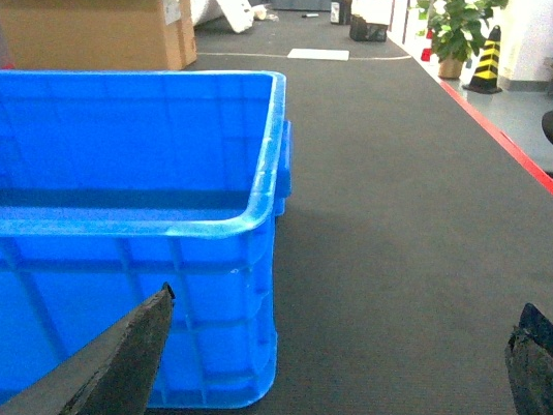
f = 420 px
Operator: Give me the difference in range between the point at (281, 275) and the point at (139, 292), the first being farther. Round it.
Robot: 19 cm
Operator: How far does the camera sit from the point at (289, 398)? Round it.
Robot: 31 cm
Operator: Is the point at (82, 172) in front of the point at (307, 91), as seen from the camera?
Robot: yes
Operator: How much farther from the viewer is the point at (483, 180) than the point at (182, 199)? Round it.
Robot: 8 cm
